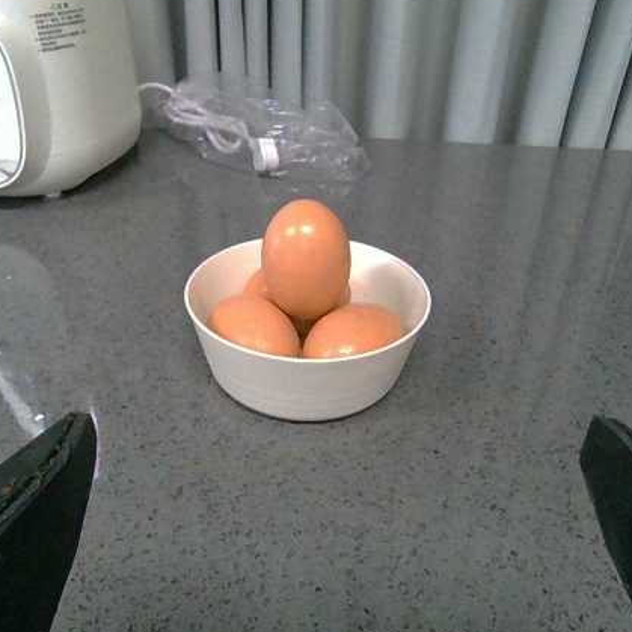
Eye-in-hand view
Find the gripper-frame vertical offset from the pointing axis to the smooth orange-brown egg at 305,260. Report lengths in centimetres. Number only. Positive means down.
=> 5.2
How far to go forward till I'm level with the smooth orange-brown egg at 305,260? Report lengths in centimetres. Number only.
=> 17.0
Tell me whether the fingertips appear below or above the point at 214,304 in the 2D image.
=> below
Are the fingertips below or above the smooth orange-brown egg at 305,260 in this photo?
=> below
